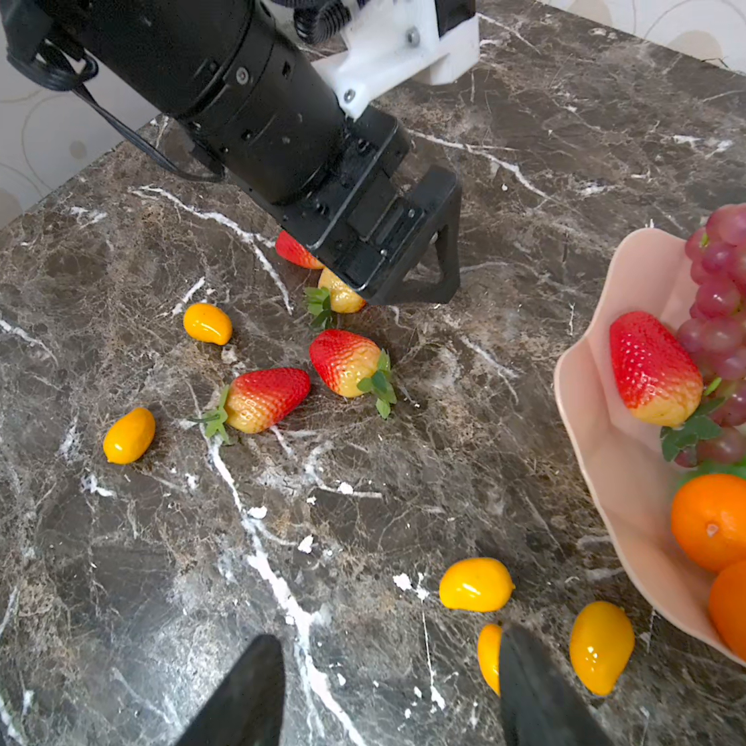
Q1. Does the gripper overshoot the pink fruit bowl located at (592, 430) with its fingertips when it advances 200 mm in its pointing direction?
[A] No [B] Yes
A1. B

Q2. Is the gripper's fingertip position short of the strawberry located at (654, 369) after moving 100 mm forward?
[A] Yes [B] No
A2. A

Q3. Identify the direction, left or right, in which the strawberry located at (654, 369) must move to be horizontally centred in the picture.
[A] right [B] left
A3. B

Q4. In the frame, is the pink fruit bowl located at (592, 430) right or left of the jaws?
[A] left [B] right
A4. B

